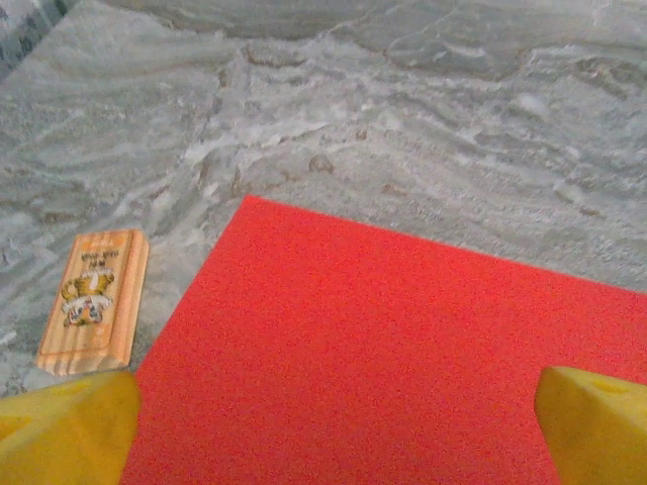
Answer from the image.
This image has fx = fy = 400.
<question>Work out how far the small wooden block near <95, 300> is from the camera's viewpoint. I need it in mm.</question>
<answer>roughly 160 millimeters</answer>
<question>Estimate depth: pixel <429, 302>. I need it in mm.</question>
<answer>roughly 167 millimeters</answer>
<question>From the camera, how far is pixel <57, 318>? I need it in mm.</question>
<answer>roughly 157 millimeters</answer>
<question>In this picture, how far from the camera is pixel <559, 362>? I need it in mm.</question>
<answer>roughly 151 millimeters</answer>
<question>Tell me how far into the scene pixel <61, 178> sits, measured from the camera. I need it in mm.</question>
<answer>roughly 224 millimeters</answer>
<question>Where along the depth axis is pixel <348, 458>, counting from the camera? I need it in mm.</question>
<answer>roughly 134 millimeters</answer>
